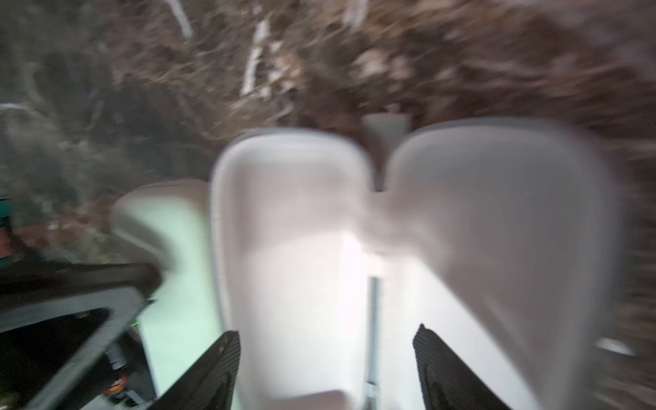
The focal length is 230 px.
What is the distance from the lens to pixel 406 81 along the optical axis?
4.31 inches

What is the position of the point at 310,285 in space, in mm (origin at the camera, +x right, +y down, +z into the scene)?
(-8, 43, 143)

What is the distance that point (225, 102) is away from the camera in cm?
15.3

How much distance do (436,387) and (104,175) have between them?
0.310 metres

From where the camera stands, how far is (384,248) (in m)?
0.128

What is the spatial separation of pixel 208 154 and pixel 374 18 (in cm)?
13.2

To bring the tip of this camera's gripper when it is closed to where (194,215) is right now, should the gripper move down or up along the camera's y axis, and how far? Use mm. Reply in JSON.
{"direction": "up", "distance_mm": 49}

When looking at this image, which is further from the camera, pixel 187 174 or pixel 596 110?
pixel 187 174

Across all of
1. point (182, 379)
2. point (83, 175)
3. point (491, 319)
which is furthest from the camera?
point (83, 175)

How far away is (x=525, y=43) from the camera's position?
90 mm

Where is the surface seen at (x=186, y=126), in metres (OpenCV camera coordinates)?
(-0.102, -0.058, 0.171)

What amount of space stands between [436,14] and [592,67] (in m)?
0.061

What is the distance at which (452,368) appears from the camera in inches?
2.65

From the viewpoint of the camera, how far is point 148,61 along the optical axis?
0.561 ft

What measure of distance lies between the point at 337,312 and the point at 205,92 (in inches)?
6.39

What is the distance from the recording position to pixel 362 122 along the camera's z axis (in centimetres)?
12.1

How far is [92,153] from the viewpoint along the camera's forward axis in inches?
8.98

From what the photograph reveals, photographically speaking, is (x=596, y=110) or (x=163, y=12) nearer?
(x=596, y=110)

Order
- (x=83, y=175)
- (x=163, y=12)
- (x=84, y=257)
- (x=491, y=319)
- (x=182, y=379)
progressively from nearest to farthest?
(x=182, y=379) < (x=491, y=319) < (x=163, y=12) < (x=83, y=175) < (x=84, y=257)

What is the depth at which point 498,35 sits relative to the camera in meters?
0.093

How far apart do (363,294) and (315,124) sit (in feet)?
0.322

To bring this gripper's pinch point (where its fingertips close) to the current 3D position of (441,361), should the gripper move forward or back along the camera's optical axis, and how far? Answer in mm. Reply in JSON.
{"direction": "back", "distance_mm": 23}

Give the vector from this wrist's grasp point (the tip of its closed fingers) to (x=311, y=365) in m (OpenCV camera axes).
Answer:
(-0.014, 0.049, 0.065)

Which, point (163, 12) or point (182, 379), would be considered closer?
point (182, 379)

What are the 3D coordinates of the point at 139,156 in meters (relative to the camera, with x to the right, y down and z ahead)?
(-0.162, -0.044, 0.201)

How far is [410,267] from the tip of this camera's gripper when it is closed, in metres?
0.057

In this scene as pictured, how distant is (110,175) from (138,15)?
0.138 meters
